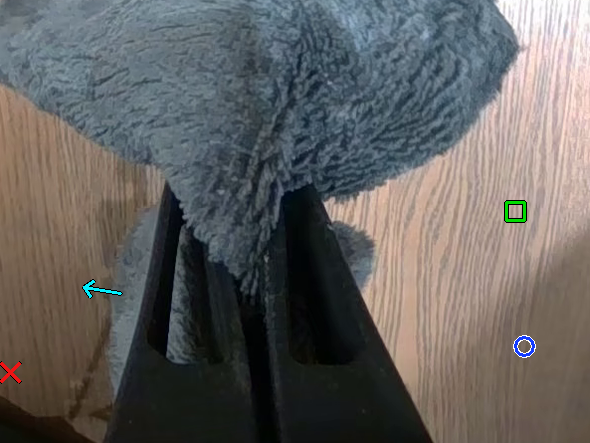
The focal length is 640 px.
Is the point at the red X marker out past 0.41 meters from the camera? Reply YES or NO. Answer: YES
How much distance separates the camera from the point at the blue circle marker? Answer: 0.613 meters
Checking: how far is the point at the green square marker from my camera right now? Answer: 0.555 meters
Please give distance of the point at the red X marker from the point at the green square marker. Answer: 0.454 meters
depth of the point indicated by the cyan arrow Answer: 0.525 meters
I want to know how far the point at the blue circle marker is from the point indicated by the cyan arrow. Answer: 0.389 meters
